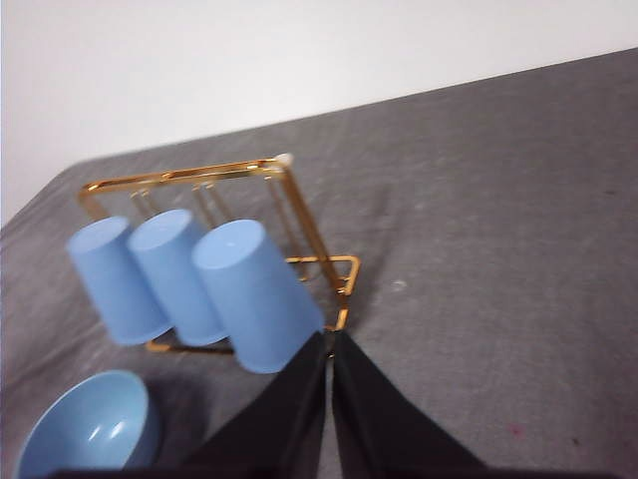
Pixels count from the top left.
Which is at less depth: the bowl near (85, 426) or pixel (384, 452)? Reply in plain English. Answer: Between the bowl near (85, 426) and pixel (384, 452), the one that comes first in depth is pixel (384, 452).
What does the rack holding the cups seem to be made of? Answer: Shiny metal
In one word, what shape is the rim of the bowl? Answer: Round
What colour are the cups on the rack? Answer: Light blue
